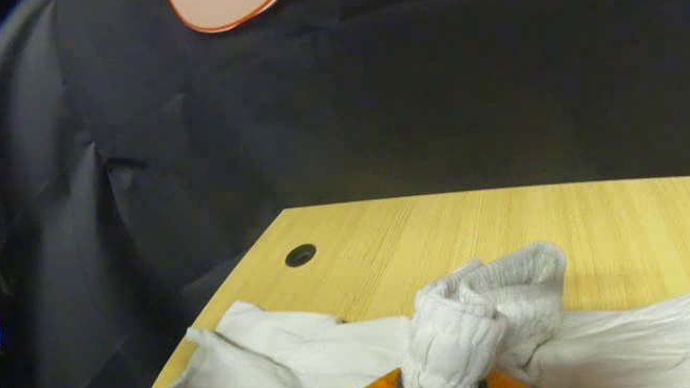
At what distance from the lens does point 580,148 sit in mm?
392

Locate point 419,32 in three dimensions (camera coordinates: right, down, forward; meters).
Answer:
(0.081, -0.240, 0.386)

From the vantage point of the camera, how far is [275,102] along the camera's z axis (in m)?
0.550

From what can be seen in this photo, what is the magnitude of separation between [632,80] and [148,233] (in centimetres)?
128.8

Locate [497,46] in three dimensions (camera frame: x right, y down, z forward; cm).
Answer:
(17.6, -21.7, 35.7)

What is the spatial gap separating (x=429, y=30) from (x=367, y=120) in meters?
0.182

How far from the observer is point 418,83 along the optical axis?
43.5 centimetres

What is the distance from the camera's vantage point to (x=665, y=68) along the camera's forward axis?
0.260 meters

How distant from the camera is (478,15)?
1.115 ft

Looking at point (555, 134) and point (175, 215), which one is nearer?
point (555, 134)

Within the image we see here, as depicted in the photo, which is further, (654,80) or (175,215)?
(175,215)

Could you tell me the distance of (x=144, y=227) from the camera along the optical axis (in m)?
0.992

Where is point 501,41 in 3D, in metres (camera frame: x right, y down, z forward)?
(0.179, -0.223, 0.350)

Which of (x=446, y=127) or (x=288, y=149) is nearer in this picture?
(x=446, y=127)

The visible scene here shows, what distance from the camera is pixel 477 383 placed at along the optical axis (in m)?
0.104

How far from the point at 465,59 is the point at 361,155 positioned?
242 millimetres

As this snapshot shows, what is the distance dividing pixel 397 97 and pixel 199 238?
2.573 ft

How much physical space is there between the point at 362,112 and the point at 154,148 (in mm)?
591

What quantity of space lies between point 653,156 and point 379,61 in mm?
435

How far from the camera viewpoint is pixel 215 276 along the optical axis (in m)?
1.043

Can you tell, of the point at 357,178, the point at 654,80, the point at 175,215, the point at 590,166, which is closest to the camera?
the point at 654,80

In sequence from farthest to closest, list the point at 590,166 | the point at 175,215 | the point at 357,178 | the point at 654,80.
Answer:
the point at 175,215 → the point at 357,178 → the point at 590,166 → the point at 654,80

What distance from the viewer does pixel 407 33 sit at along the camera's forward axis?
0.393 m
